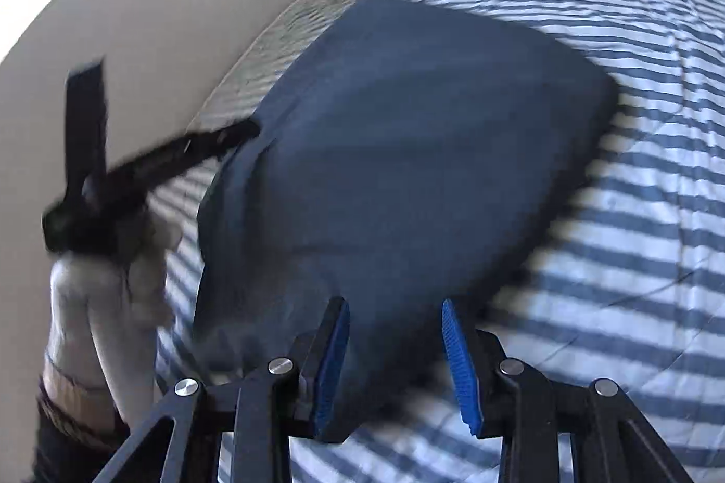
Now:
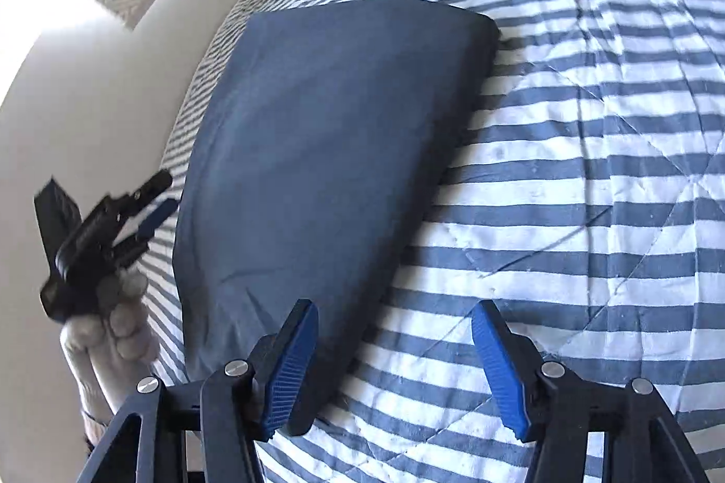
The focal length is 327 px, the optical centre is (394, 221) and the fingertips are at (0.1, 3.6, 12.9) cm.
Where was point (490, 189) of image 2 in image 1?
[603, 233]
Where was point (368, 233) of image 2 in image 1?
[481, 245]
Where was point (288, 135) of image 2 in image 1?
[392, 123]
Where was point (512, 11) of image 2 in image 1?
[628, 80]
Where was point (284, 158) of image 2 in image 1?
[388, 144]
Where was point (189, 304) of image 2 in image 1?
[225, 262]
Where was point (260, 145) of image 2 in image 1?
[356, 123]
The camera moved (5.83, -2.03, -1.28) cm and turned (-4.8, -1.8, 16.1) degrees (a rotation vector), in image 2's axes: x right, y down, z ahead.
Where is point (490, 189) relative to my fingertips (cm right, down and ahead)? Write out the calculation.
In image 1: (603, 233)
Lens distortion: too large to triangulate
Depth ≈ 14.4 cm
Right of the camera ≈ 4.4 cm
Down from the camera ≈ -1.4 cm
From the fingertips = (right, down, depth) - fingertips = (4.4, -1.4, 14.4) - (0.1, 3.6, 12.9) = (4.3, -5.0, 1.5) cm
Would the fingertips close on that exact spot? no
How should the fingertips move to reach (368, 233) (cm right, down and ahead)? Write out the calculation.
In image 1: (481, 245)
Lens distortion: small
Without the rotation = (481, 245) rotated by (4.8, 1.8, -16.1) degrees = (491, 191)
Disparity in x = 491 - 368 = 123 px
Pixels from centre = 491 - 394 = 97 px
Depth = (focal length * move right - pixels from centre * move ahead) / disparity = (327 * 5.83 - 97 * (-1.28)) / 123 = (1906.41 - (-124.16)) / 123 = 2030.57 / 123 = 16.5 cm
Right of the camera = (x - centre x) * depth / focal length = (368 - 394) * 16.5 / 327 = -1.3 cm
Down from the camera = (y - centre y) * depth / focal length = (233 - 221) * 16.5 / 327 = 0.6 cm
From the fingertips = (right, down, depth) - fingertips = (-1.3, 0.6, 16.5) - (0.1, 3.6, 12.9) = (-1.4, -3.0, 3.6) cm
Would the fingertips close on that exact spot? no
